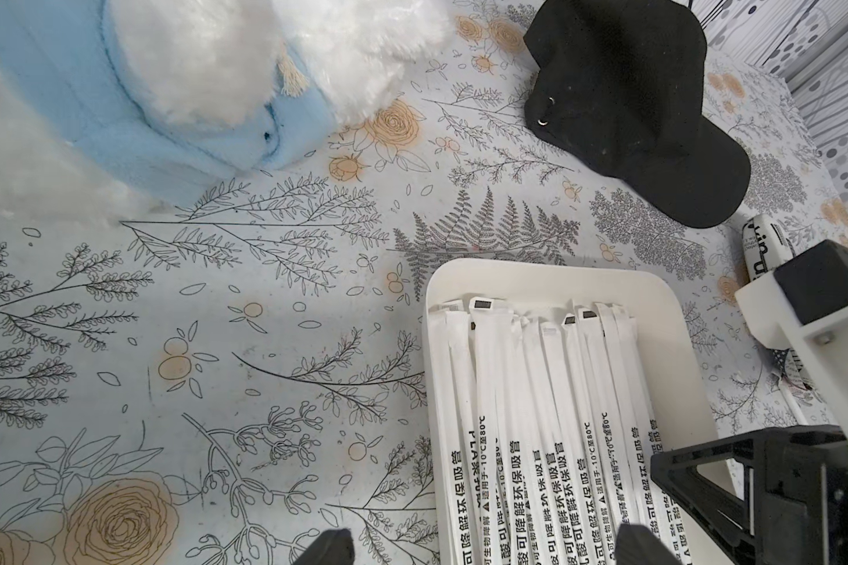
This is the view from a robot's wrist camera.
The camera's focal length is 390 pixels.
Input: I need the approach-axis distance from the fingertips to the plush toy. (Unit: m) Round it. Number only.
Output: 0.07
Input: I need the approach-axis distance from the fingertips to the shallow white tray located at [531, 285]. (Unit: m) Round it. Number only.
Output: 0.17
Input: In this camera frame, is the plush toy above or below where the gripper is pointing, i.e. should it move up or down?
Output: up
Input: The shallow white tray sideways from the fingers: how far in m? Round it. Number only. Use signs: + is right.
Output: 0.03
